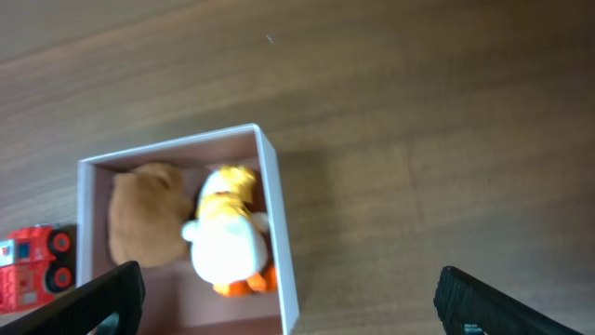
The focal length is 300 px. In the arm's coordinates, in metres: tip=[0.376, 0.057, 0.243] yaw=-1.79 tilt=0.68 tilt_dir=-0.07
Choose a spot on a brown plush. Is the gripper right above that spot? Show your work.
Brown plush: pixel (144, 213)
Spot straight below the gripper: (322, 252)
Gap right in the picture ≈ -0.166 m
Gap up in the picture ≈ 0.036 m
Picture right, in the arm's axes = (cos(yaw), sin(yaw)) = (cos(-1.79), sin(-1.79)) = (-0.217, -0.976)
Picture up, in the arm's axes = (-sin(yaw), cos(yaw)) = (0.976, -0.217)
Move = gap right × picture right + gap up × picture up = -0.166 × (-0.217, -0.976) + 0.036 × (0.976, -0.217) = (0.071, 0.154) m
Goal = tip + move = (0.376, 0.057) + (0.071, 0.154) = (0.447, 0.211) m
Length of the move = √(0.071² + 0.154²) = 0.170 m
Lined up (within 0.02 m)? 0.170 ≥ 0.02, so no
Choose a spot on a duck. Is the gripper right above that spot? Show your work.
Duck: pixel (228, 244)
Spot straight below the gripper: (322, 252)
Gap right in the picture ≈ -0.088 m
Gap up in the picture ≈ 0.009 m
Picture right, in the arm's axes = (cos(yaw), sin(yaw)) = (cos(-1.79), sin(-1.79)) = (-0.217, -0.976)
Picture up, in the arm's axes = (-sin(yaw), cos(yaw)) = (0.976, -0.217)
Move = gap right × picture right + gap up × picture up = -0.088 × (-0.217, -0.976) + 0.009 × (0.976, -0.217) = (0.028, 0.084) m
Goal = tip + move = (0.376, 0.057) + (0.028, 0.084) = (0.404, 0.141) m
Length of the move = √(0.028² + 0.084²) = 0.089 m
Lined up (within 0.02 m)? 0.089 ≥ 0.02, so no
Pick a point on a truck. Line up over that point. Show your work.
Truck: pixel (33, 265)
Spot straight below the gripper: (322, 252)
Gap right in the picture ≈ -0.323 m
Gap up in the picture ≈ -0.018 m
Picture right, in the arm's axes = (cos(yaw), sin(yaw)) = (cos(-1.79), sin(-1.79)) = (-0.217, -0.976)
Picture up, in the arm's axes = (-sin(yaw), cos(yaw)) = (0.976, -0.217)
Move = gap right × picture right + gap up × picture up = -0.323 × (-0.217, -0.976) + (-0.018) × (0.976, -0.217) = (0.053, 0.319) m
Goal = tip + move = (0.376, 0.057) + (0.053, 0.319) = (0.429, 0.376) m
Length of the move = √(0.053² + 0.319²) = 0.323 m
Already lined up (within 0.02 m)? 0.323 ≥ 0.02, so no
